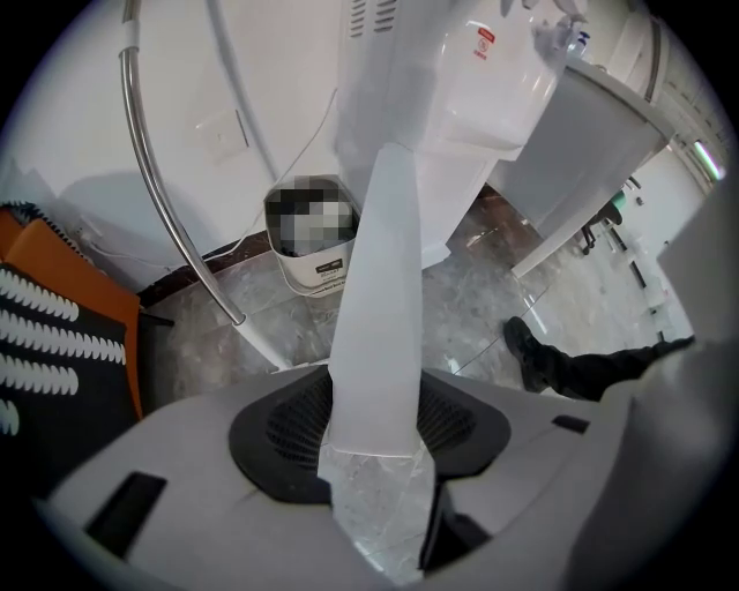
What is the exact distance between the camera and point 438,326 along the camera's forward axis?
499mm

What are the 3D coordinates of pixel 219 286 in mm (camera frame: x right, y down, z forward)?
(-203, -6, 192)

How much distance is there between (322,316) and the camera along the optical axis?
47.8cm

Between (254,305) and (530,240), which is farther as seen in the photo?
(530,240)

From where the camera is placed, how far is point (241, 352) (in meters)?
0.407

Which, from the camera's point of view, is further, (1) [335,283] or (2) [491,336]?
(2) [491,336]

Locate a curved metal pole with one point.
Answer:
(173, 219)

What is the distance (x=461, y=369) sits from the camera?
446 millimetres

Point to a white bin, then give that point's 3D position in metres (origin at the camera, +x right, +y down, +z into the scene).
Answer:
[312, 249], at (-0.116, -0.082, 0.329)

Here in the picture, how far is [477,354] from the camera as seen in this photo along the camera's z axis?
0.470m

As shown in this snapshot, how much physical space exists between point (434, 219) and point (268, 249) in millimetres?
538

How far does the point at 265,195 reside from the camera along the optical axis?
38.3 centimetres

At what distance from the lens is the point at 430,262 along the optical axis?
55.4cm

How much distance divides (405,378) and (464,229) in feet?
2.676

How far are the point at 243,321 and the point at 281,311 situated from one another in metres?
0.251

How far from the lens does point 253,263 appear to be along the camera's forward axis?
0.527 m

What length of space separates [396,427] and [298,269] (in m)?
0.328

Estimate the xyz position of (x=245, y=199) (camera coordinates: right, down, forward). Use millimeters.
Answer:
(-324, -238, 361)

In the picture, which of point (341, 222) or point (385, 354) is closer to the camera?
point (385, 354)
